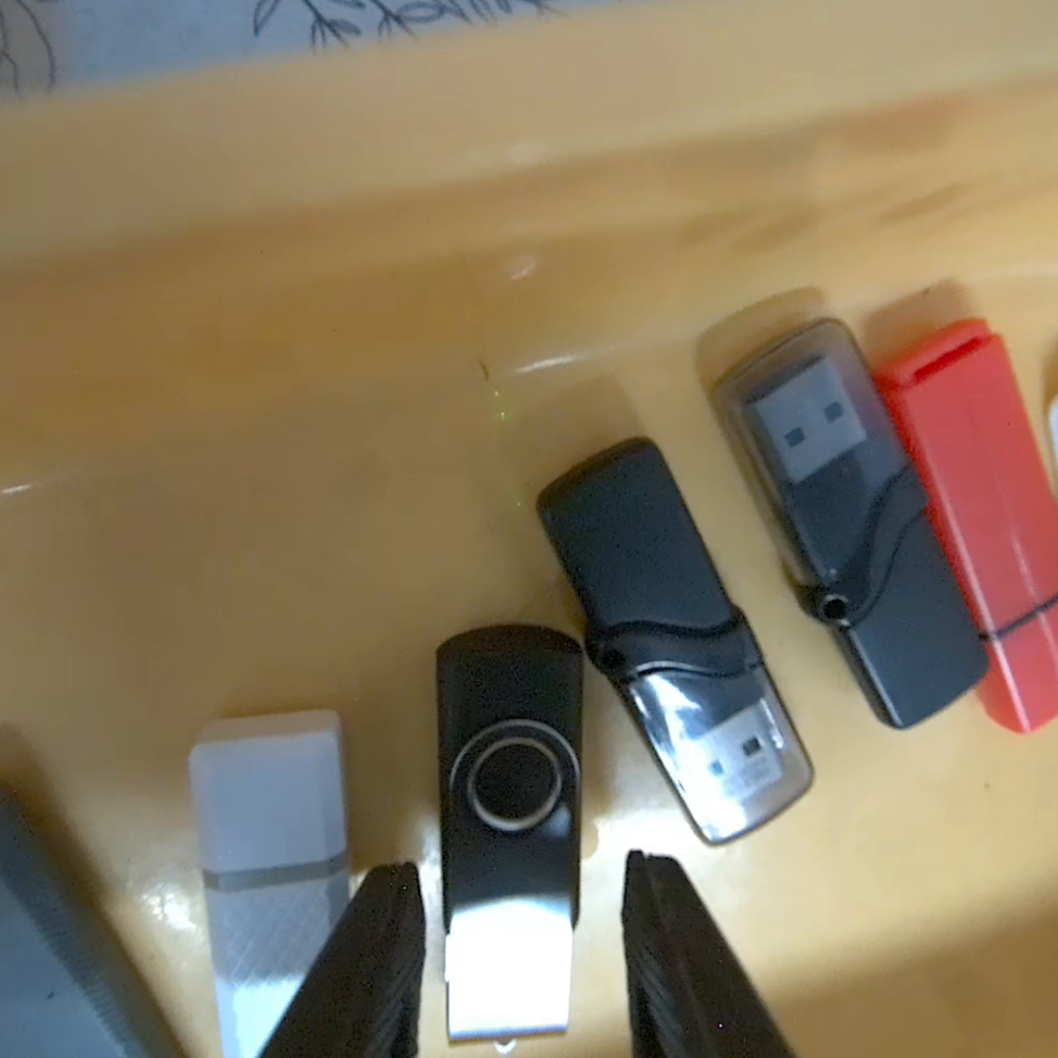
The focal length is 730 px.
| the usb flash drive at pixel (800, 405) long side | 2 inches |
